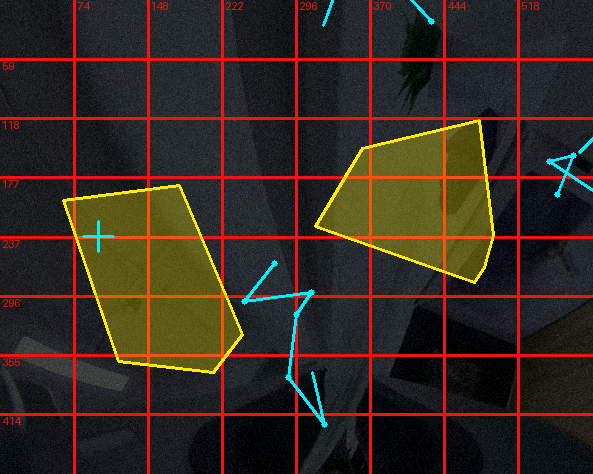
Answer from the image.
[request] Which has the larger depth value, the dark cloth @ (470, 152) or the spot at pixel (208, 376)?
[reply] The spot at pixel (208, 376) is further.
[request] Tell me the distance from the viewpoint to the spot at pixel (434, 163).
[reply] It's 0.452 metres away.
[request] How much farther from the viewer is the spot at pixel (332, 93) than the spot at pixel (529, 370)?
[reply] Just about 0.309 metres.
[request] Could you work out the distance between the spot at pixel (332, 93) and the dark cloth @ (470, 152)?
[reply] About 0.432 metres apart.
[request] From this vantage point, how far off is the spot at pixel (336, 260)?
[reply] 0.998 metres or so.
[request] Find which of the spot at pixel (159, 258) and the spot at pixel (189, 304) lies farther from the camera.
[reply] Looks like the spot at pixel (189, 304).
